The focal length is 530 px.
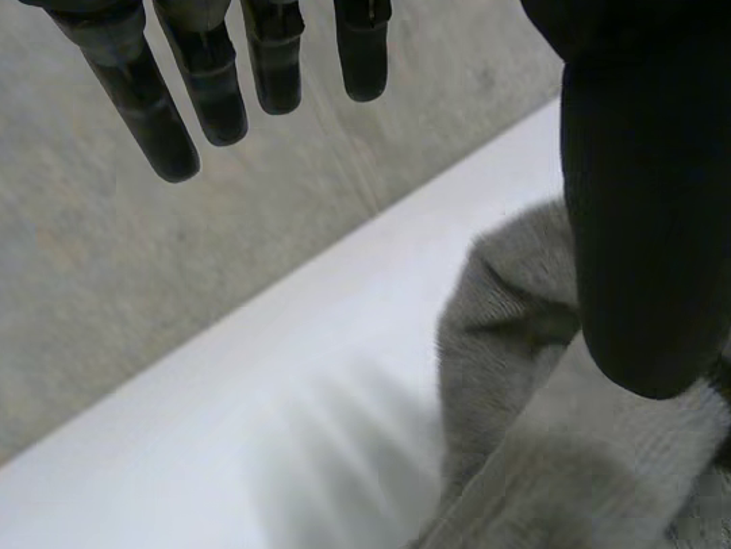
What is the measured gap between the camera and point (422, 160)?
66.4cm

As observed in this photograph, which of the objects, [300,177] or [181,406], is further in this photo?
[300,177]

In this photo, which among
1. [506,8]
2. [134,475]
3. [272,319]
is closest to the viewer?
[134,475]

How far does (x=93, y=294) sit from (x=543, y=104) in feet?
1.982

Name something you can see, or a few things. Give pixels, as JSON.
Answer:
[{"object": "towel", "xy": [578, 498]}]

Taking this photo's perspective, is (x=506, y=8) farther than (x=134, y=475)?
Yes

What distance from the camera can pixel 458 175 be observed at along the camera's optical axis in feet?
2.095

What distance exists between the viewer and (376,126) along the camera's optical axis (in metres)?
0.633

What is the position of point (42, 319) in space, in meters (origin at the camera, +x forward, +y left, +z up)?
(0.534, 0.324, -0.046)

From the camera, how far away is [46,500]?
1.382 ft

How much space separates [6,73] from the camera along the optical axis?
1.595 ft

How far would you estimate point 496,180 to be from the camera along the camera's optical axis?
56.1cm

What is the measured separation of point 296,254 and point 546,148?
30.6 centimetres

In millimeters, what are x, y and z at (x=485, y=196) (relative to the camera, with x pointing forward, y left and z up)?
(537, -122, 79)

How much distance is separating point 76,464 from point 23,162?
282 mm

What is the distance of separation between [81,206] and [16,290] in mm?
102

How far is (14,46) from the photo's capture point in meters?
0.485

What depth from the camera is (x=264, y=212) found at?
23.63 inches
